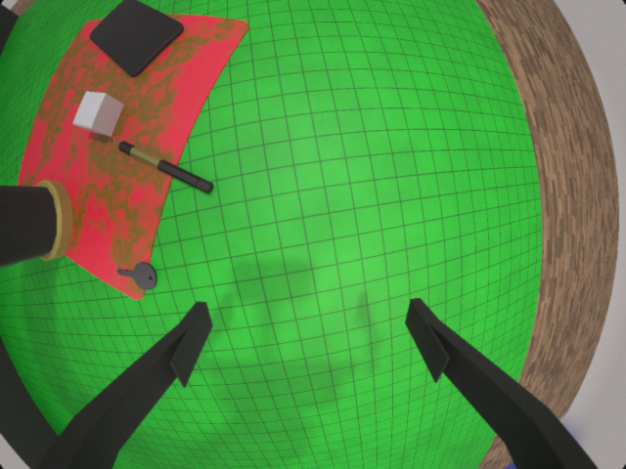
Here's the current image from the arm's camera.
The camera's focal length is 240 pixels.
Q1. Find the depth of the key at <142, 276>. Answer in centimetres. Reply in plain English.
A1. The depth of the key at <142, 276> is 17.8 cm.

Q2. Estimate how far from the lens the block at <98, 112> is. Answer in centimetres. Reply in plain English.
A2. The distance from the camera to the block at <98, 112> is 13.2 cm.

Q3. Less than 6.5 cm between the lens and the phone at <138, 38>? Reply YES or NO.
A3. NO

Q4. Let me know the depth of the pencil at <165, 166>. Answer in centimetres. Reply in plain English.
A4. The pencil at <165, 166> is at a depth of 16.6 cm.

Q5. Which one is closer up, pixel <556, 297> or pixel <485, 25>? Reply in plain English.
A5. Pixel <556, 297> and pixel <485, 25> differ in depth, and the closer of them is pixel <485, 25>.

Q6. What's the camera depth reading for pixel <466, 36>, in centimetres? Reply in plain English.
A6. Relative to the camera, pixel <466, 36> sits at a depth of 18.9 cm.

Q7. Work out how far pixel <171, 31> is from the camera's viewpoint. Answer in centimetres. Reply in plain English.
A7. The scene depth at pixel <171, 31> is 15.0 cm.

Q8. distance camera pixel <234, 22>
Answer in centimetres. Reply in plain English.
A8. From the viewpoint of this photo, pixel <234, 22> is 16.4 cm away.

